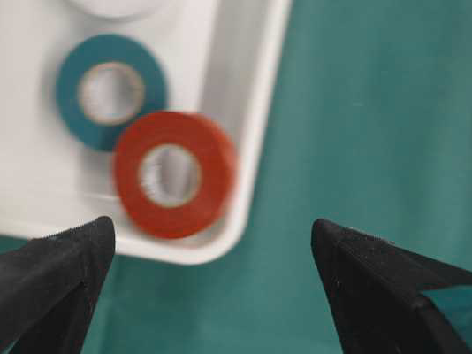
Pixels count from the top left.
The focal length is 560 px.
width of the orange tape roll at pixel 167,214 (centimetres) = 7.2
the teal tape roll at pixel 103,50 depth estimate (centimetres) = 33.9
